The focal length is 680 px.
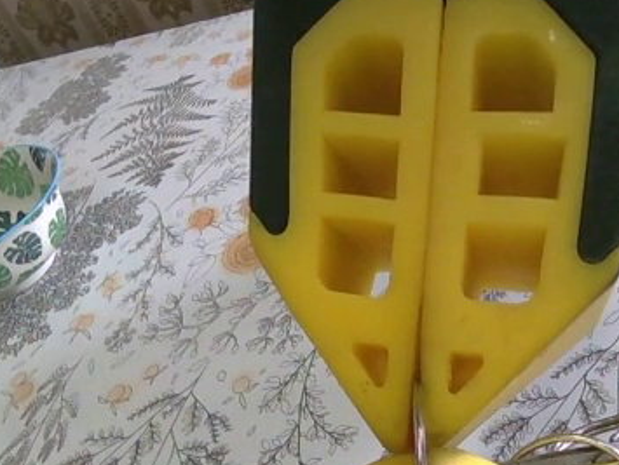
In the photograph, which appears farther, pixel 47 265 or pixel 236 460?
pixel 47 265

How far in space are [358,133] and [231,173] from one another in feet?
1.272

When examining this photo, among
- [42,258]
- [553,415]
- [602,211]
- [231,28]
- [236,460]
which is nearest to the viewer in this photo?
[602,211]

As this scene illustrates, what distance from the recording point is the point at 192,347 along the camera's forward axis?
1.188 ft

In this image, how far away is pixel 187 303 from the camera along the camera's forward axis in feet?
1.277

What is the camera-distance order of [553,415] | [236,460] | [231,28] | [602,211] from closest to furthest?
[602,211] → [553,415] → [236,460] → [231,28]

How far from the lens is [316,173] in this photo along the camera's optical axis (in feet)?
0.301

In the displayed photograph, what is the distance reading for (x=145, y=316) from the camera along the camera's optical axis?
0.394 m

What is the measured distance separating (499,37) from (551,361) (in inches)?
1.69

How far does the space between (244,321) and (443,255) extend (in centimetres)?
28.4

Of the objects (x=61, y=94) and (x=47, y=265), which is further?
(x=61, y=94)

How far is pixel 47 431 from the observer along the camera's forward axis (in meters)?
0.356

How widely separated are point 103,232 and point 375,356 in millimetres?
406

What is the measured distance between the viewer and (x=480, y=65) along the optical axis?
86 millimetres

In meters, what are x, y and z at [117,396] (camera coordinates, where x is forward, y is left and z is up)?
(0.356, 0.094, -0.082)

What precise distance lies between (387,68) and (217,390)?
0.267m

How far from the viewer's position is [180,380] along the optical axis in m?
0.348

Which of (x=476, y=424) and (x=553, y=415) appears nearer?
(x=476, y=424)

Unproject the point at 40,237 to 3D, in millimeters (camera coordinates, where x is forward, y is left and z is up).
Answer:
(426, 156, -3)

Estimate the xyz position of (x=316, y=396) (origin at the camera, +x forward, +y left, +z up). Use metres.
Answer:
(0.310, -0.004, -0.074)

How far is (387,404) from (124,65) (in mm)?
640

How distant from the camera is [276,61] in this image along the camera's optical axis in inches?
3.67

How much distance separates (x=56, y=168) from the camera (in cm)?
43.8
